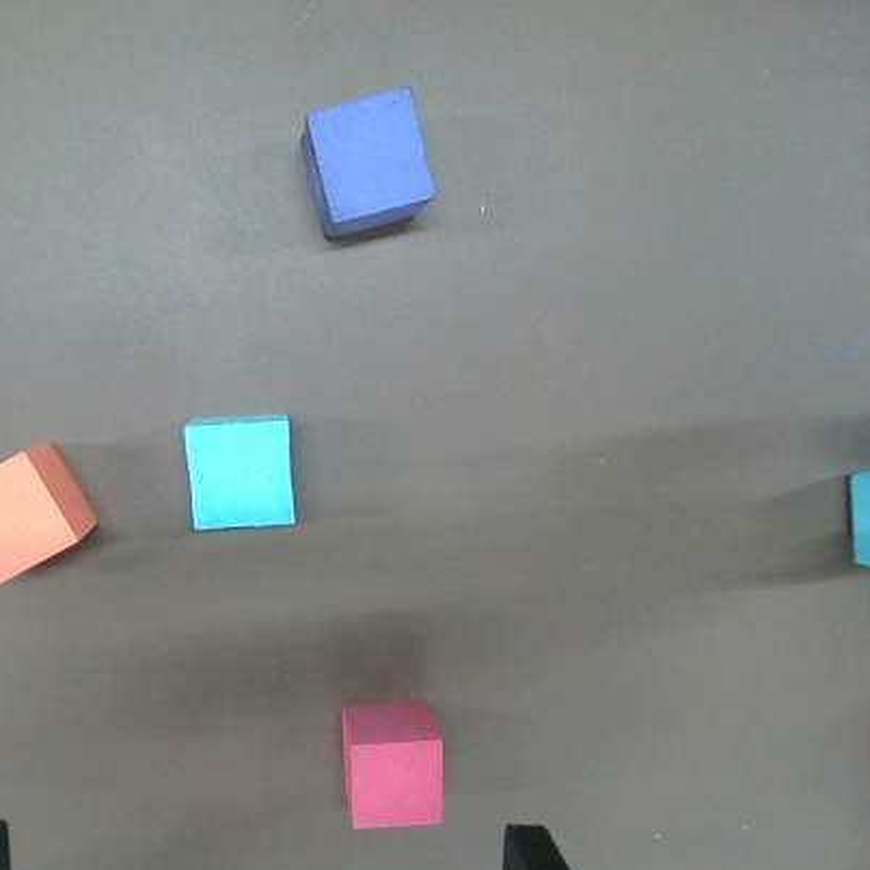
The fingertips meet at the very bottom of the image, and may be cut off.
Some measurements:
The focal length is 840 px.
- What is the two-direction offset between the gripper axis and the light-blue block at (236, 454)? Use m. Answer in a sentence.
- In the end effector's frame, pointing the fingers straight at the light-blue block at (236, 454) calls for a shift of 0.034 m left and 0.076 m up.
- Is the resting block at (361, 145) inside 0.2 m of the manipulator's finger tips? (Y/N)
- N.
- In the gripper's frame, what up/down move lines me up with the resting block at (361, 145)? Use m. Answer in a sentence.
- For the arm to point straight at the resting block at (361, 145), its up/down shift in gripper coordinates is 0.241 m up.
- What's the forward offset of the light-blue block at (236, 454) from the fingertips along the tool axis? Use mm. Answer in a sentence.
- The approach depth from the fingertips to the light-blue block at (236, 454) is about 321 mm.
